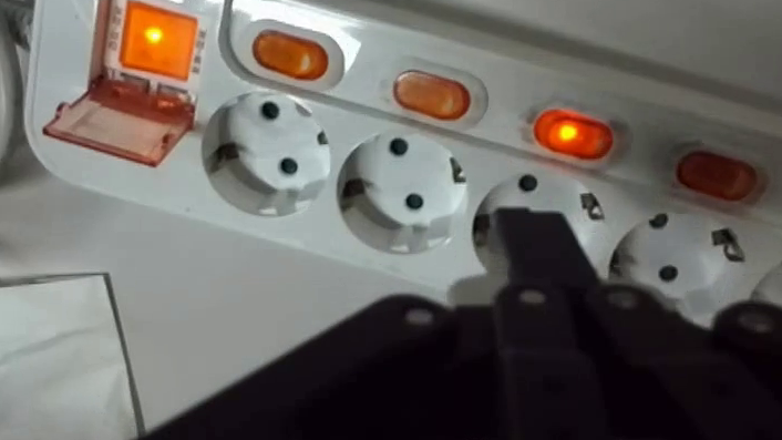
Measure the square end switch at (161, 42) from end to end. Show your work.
True size ≈ 2.2 cm
Opposite edges: (122, 33), (193, 50)
Size in the image = √((193 − 122)² + (50 − 33)²) = 73 px
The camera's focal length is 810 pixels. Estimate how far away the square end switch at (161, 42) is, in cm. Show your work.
Distance from the camera = focal length × true size ÷ size in the image = 810 × 2.2 ÷ 73 = 24.4 cm
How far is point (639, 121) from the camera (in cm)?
23.1
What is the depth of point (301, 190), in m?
0.260
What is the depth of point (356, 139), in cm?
23.8
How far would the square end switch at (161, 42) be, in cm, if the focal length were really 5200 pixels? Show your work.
Distance from the camera = focal length × true size ÷ size in the image = 5200 × 2.2 ÷ 73 = 156.7 cm
